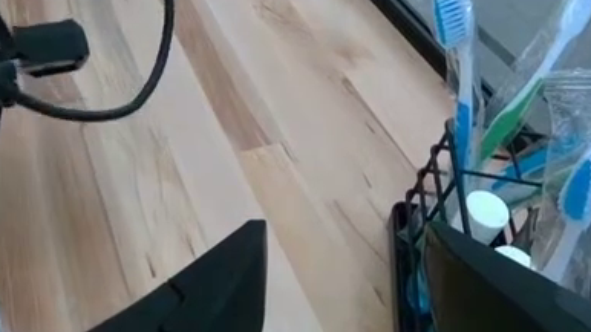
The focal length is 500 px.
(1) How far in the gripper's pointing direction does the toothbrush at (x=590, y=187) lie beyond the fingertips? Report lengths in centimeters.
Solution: 5
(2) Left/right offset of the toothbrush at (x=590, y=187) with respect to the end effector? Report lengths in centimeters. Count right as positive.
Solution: 8
